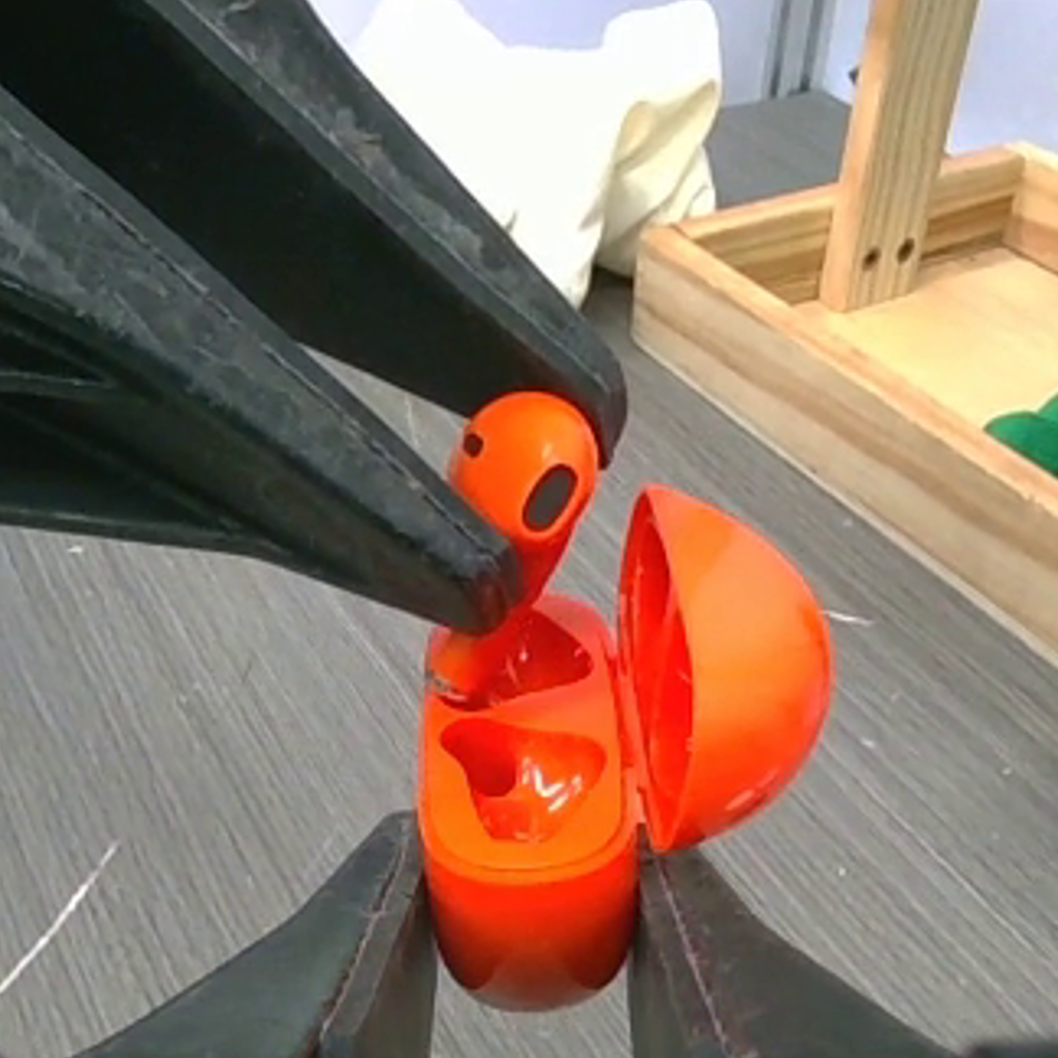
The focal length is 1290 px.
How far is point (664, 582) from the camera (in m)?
0.125
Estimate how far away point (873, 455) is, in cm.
46.5
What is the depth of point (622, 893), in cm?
11.7
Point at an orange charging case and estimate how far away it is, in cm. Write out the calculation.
Position in the image: (667, 729)
Opposite edges: (435, 929), (776, 551)
Span in pixels = √((776 − 435)² + (929 − 551)²) = 509 px
True span ≈ 4.7 cm
Depth = focal length × true span / span in pixels = 1290 × 4.7 / 509 = 11.9 cm
